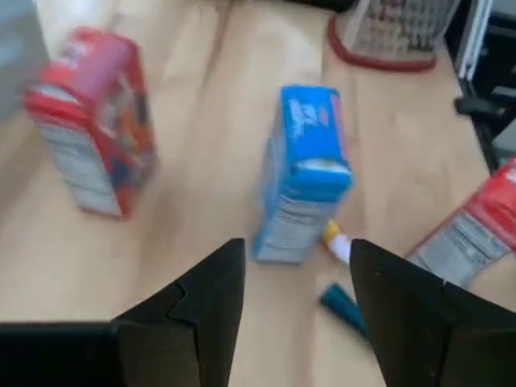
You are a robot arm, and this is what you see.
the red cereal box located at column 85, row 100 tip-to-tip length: 5.1 inches.
